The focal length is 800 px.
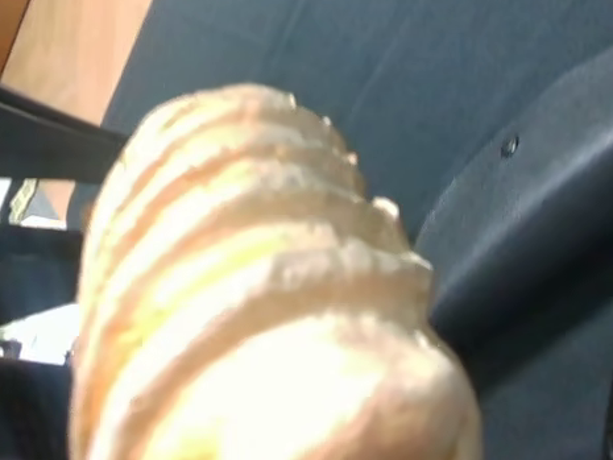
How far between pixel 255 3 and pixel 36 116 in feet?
1.326

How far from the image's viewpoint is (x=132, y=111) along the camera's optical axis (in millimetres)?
654

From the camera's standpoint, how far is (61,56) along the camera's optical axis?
3.010m

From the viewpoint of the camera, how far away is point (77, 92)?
9.193 ft

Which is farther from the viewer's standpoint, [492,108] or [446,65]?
[446,65]

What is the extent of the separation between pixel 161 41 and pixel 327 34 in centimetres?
21.4

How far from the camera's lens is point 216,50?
1.887ft

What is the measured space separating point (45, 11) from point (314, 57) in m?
3.102

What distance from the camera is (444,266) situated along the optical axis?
0.327m

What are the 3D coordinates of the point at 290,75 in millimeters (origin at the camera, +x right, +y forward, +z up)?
(-10, 499, 97)

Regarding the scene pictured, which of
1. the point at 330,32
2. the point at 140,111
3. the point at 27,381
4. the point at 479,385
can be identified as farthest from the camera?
the point at 140,111

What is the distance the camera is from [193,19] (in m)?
0.613

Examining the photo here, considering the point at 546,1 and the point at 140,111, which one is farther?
the point at 140,111

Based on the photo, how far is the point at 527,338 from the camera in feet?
1.079

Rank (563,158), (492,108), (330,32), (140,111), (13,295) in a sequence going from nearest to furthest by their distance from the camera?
1. (13,295)
2. (563,158)
3. (492,108)
4. (330,32)
5. (140,111)

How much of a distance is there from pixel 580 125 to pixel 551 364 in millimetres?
94

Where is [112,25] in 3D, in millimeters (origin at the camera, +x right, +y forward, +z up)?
(-660, 2700, 697)

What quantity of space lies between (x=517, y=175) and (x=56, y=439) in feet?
1.219

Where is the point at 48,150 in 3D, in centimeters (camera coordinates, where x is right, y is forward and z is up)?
(-5.5, 16.9, 1.7)

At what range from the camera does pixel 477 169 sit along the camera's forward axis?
334mm

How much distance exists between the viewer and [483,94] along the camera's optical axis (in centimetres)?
37.9

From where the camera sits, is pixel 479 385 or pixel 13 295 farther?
pixel 479 385
